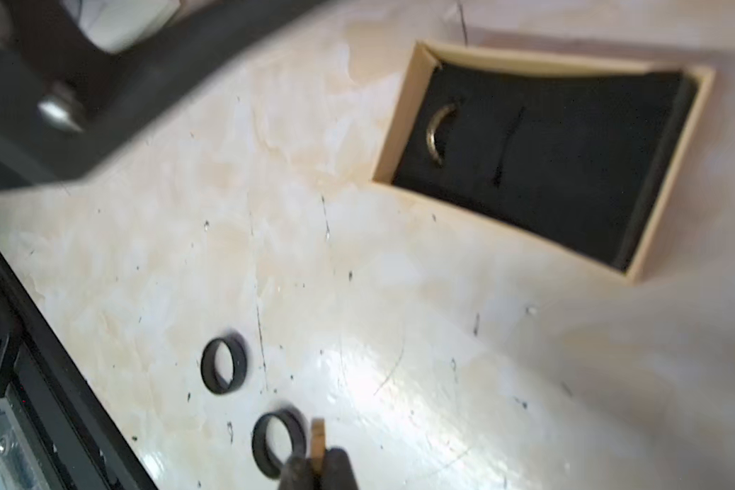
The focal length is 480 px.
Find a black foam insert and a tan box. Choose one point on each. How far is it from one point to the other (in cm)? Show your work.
Black foam insert: pixel (556, 149), depth ≈ 12.8 cm
Tan box: pixel (532, 64), depth ≈ 13.5 cm
Gap in the image plane ≈ 2.4 cm
Depth gap = 13.5 − 12.8 = 0.7 cm
Straight-line distance = √(gap in the image plane² + depth gap²) = √(2.4² + 0.7²) = 2.5 cm
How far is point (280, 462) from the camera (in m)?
0.19
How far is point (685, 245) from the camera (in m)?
0.12
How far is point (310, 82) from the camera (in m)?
0.21
